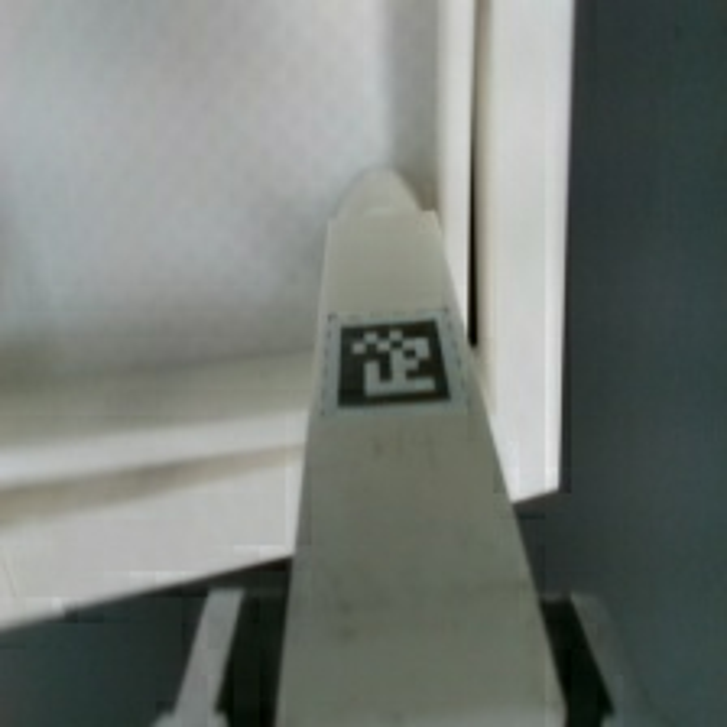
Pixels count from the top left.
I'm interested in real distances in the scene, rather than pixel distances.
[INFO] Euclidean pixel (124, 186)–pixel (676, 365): 20.0 cm
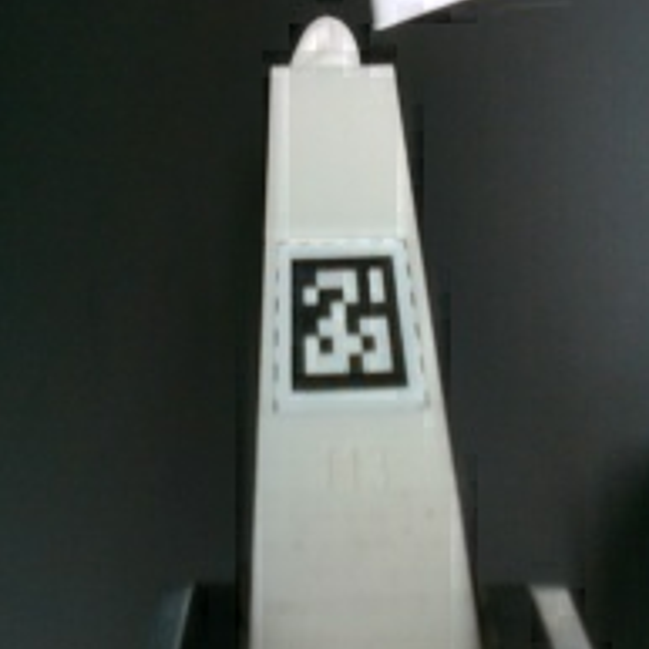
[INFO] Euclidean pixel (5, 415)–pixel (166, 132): 7.8 cm
